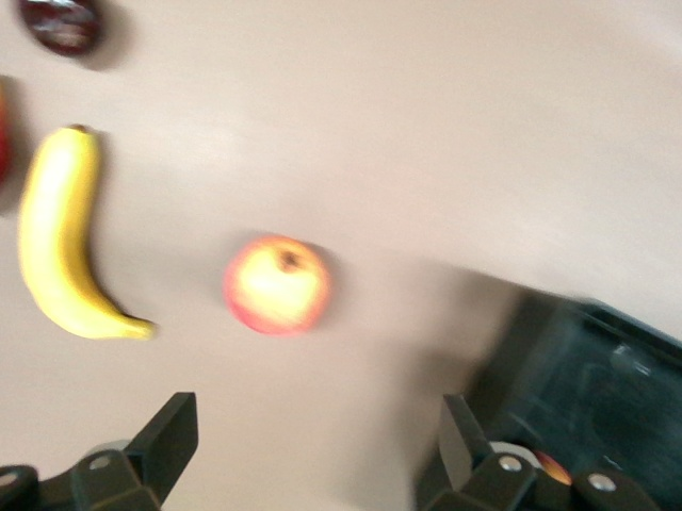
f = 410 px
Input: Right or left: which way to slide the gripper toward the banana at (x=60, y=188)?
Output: For the banana at (x=60, y=188), it's left.
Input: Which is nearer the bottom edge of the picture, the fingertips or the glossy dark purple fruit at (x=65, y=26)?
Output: The fingertips are closer to the bottom edge than the glossy dark purple fruit at (x=65, y=26).
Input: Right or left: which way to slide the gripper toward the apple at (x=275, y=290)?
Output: For the apple at (x=275, y=290), it's left.
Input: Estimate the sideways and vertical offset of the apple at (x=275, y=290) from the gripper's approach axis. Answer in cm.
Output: To line the gripper up with the apple at (x=275, y=290) in its own frame, it should move 3.9 cm left and 2.9 cm up.
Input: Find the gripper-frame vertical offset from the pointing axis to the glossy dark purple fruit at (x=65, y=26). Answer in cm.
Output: The gripper's vertical error to the glossy dark purple fruit at (x=65, y=26), expressed in its own frame, is 22.8 cm up.
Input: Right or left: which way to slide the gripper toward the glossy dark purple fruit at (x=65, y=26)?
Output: For the glossy dark purple fruit at (x=65, y=26), it's left.
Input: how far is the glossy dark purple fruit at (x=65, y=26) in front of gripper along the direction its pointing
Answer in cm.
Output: 17.1 cm more.
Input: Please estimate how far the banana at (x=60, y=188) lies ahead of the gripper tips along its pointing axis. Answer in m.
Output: Around 0.184 m to go.
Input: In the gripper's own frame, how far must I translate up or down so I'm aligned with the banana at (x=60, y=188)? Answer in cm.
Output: The up/down move of the end effector in its own frame that lines it up with the banana at (x=60, y=188) is 10.5 cm up.
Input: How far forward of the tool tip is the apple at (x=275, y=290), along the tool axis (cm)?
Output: I'd say 13.6 cm.
